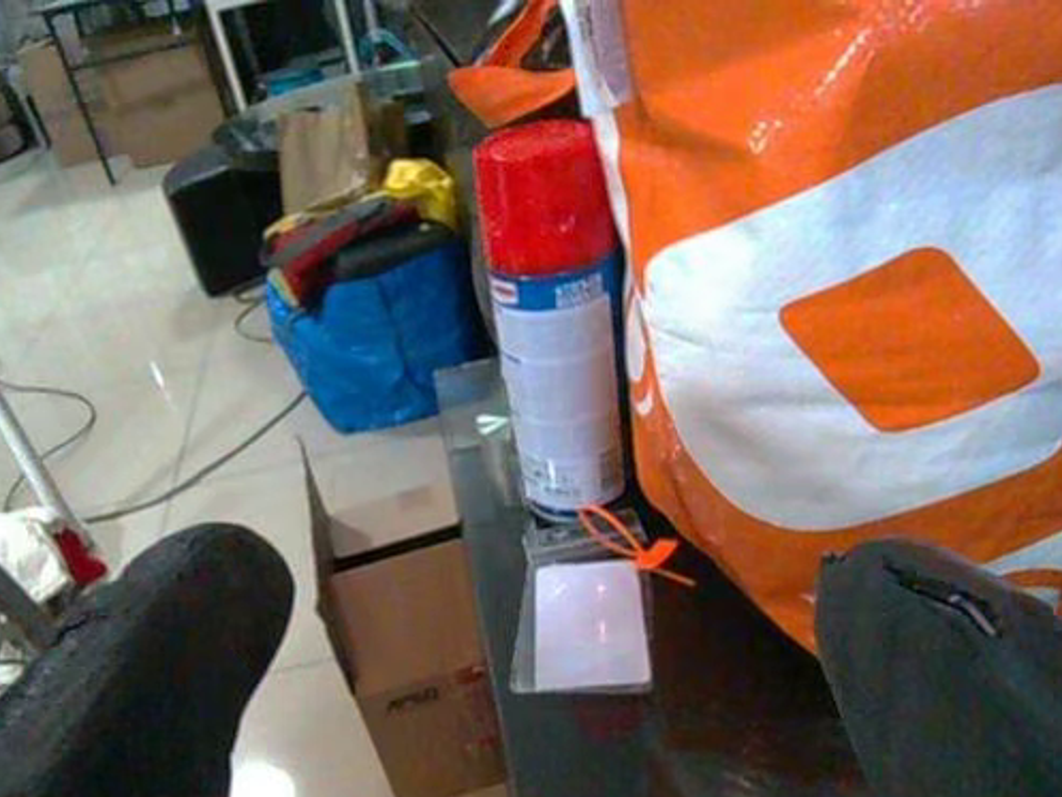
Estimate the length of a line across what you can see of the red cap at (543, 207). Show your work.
Physical size ~ 6.3 cm
Edges: (527, 125), (556, 272)
Size in pixels = sqrt((556 - 527)**2 + (272 - 125)**2) = 150 px
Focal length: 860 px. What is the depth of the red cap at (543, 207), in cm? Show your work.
Depth = focal length * physical size / size in pixels = 860 * 6.3 / 150 = 36.1 cm
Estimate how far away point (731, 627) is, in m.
0.390
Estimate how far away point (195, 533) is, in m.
0.092
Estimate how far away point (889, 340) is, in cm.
26.3
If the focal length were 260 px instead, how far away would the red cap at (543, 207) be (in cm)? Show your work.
Depth = focal length * physical size / size in pixels = 260 * 6.3 / 150 = 10.9 cm
